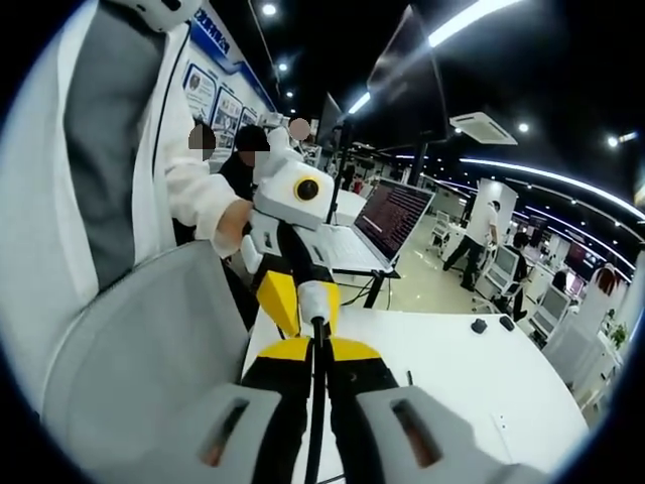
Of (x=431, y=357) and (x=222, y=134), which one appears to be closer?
(x=431, y=357)

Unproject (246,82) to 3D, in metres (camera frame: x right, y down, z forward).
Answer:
(-1.181, -2.520, 2.458)

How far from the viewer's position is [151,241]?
0.212 metres

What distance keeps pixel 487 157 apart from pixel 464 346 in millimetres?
5072

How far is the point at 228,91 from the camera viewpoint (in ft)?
6.905

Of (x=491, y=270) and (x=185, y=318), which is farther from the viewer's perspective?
(x=491, y=270)

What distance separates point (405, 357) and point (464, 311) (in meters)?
2.517

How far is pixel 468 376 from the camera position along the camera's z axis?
39.1 cm

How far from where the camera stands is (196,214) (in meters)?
0.272

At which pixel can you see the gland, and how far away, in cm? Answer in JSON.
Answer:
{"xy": [317, 301], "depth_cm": 13.9}

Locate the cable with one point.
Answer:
[317, 388]

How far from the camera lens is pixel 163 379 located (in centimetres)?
18.0

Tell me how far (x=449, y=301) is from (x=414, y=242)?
2.457m

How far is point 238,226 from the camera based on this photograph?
26.6cm

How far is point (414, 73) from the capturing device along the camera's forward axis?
1.182 feet

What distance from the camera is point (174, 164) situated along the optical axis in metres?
0.259

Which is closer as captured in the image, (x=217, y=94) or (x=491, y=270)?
(x=217, y=94)

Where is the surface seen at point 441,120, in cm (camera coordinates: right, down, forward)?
(24.3, -24.8, 32.6)

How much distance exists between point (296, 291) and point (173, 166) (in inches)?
11.25
